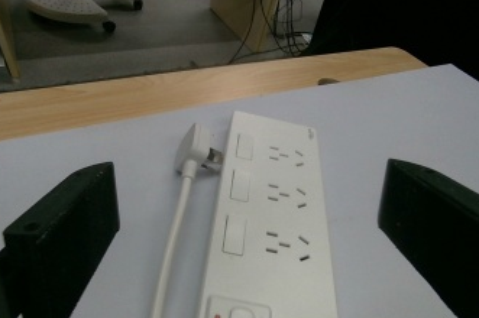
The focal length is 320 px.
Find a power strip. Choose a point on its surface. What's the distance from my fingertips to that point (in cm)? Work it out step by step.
Where the fingertips would meet: at (242, 178), depth ≈ 11.4 cm
Power strip: at (271, 223), depth ≈ 22.8 cm
Forward = object depth - fingertip depth = 22.8 - 11.4 = 11.4 cm
Right of the fingertips ≈ 3.1 cm
Down from the fingertips ≈ 4.0 cm
Distance = √(forward² + right² + down²) = √(11.4² + 3.1² + 4.0²) = 12.5 cm
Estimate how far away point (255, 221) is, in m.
0.227
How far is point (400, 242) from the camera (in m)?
0.091
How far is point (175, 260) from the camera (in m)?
0.224
